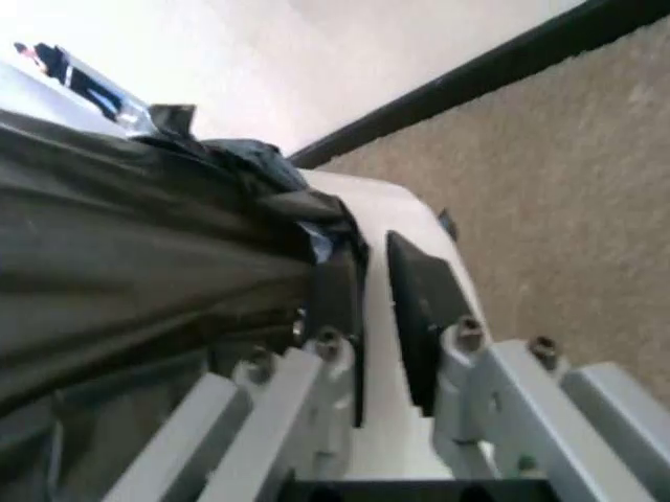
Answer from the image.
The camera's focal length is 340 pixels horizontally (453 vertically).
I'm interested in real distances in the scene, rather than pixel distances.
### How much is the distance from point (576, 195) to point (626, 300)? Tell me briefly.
Looks like 10.0cm.

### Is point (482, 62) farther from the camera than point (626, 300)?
Yes.

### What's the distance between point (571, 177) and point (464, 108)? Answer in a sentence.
It's about 18.3cm.

